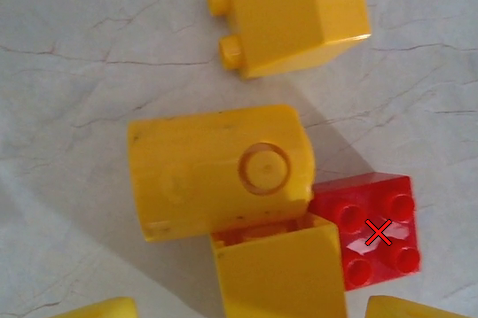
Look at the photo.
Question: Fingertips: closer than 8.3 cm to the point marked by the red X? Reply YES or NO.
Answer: YES

